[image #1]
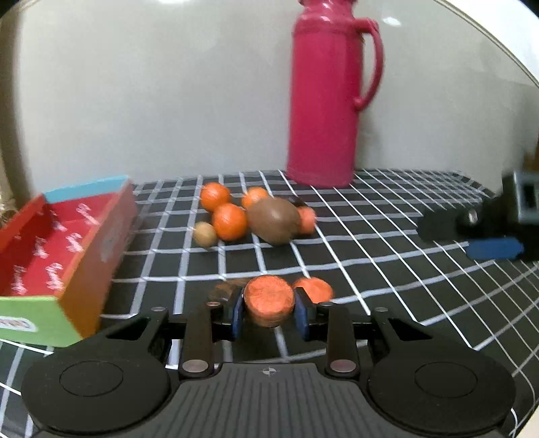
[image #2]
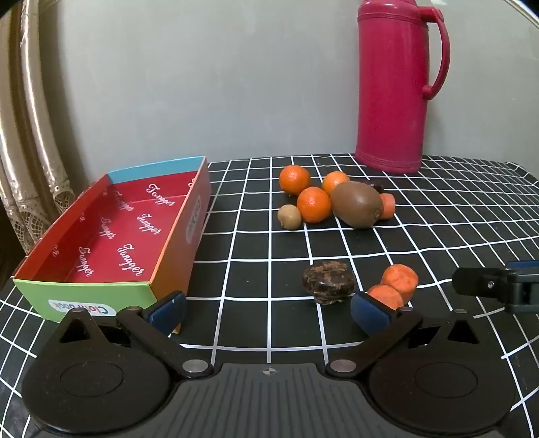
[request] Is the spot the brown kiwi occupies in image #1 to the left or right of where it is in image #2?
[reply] left
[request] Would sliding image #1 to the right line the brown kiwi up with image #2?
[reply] yes
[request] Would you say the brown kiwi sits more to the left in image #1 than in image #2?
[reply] yes
